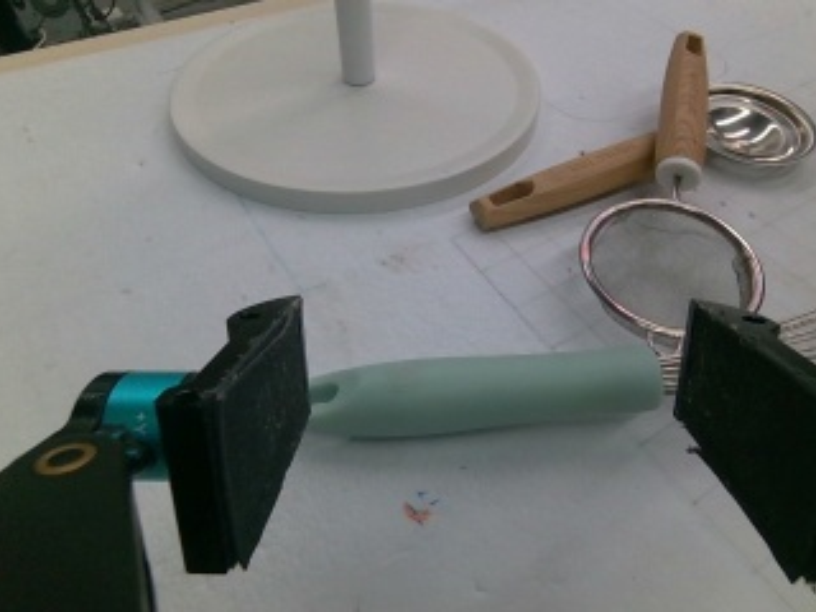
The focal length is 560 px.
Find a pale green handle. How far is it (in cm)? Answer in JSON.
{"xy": [460, 393], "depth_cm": 17.7}
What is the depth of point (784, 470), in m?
0.07
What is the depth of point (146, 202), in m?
0.27
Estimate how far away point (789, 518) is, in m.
0.07
